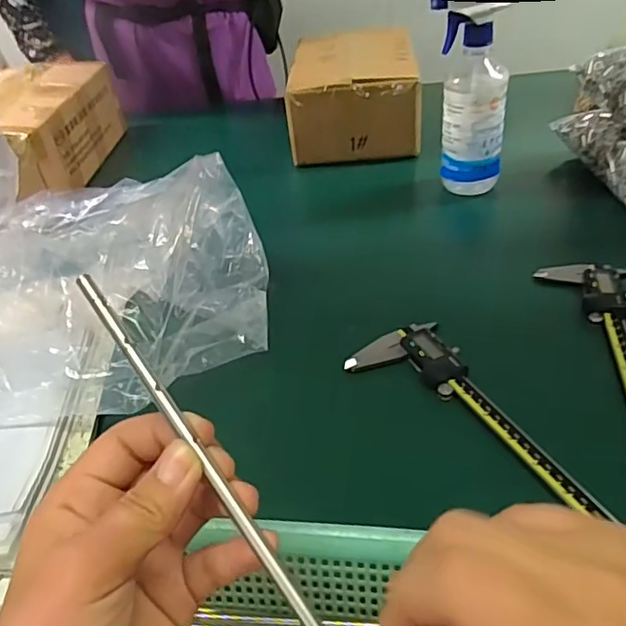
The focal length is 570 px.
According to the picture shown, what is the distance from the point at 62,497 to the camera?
0.653ft

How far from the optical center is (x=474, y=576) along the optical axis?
141mm

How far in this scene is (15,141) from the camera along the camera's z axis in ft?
2.29

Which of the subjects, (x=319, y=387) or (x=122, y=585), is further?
(x=319, y=387)

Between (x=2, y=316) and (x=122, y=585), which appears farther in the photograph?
(x=2, y=316)

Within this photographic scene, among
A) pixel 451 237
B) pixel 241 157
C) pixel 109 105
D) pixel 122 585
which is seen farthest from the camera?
pixel 241 157

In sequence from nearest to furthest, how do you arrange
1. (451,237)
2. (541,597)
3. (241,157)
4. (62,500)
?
(541,597)
(62,500)
(451,237)
(241,157)

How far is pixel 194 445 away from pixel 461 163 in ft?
1.88

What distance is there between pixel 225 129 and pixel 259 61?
0.470ft

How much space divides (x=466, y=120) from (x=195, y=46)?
600mm

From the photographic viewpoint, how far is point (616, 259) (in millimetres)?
631

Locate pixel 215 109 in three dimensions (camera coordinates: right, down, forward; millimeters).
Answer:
(-186, -392, 1090)

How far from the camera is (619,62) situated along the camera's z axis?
2.103 ft

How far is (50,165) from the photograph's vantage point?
2.471 feet

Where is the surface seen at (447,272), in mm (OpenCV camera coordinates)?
(187, -57, 793)

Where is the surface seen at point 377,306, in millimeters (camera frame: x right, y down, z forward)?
(93, -9, 820)

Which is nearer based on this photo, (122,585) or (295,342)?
(122,585)

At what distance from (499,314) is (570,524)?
0.61 metres

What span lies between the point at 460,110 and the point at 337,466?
0.42m

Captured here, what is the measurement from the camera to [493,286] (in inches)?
29.96

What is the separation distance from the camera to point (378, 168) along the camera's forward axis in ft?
2.66

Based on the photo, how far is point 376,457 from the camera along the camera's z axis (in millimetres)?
450

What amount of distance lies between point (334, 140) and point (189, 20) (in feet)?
1.40
